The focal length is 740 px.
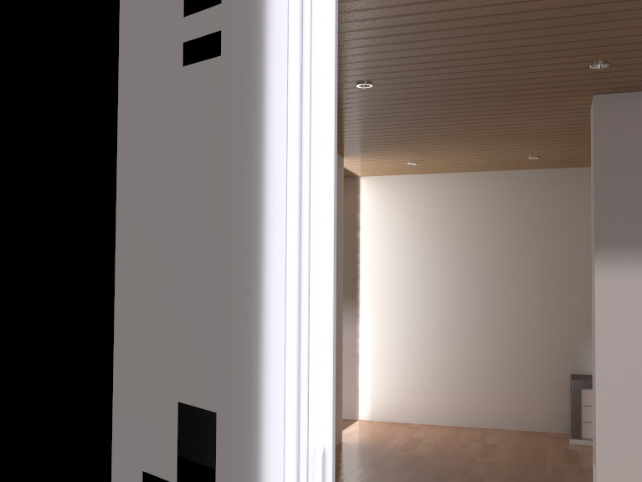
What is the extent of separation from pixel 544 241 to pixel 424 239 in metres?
1.23

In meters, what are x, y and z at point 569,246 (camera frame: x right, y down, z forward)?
(2.54, 0.05, 7.65)

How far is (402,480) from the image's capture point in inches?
219

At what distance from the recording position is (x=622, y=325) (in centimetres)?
472

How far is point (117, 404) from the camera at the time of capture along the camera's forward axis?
73.3 inches

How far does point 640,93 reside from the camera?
4.78 meters

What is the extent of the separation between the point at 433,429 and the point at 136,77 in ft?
21.1

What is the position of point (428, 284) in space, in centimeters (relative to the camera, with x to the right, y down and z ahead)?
(116, 47, 804)

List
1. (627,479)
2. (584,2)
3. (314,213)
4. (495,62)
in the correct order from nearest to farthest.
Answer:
(314,213)
(584,2)
(495,62)
(627,479)

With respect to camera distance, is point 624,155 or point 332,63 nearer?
point 332,63

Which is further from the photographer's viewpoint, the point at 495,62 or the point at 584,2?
the point at 495,62

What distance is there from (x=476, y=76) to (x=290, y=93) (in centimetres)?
292

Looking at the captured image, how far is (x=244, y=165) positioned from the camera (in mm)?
1799

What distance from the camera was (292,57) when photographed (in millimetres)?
1785

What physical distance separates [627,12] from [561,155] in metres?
3.66

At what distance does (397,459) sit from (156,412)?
477cm

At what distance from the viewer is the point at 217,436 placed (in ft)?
5.82

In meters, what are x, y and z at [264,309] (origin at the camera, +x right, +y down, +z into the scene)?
(-0.13, 0.16, 1.76)

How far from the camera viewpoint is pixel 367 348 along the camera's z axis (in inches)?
323

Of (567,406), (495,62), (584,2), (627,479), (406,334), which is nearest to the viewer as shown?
(584,2)

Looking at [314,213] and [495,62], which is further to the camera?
[495,62]

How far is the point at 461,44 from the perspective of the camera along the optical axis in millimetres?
3875

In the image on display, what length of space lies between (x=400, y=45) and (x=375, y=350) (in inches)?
189
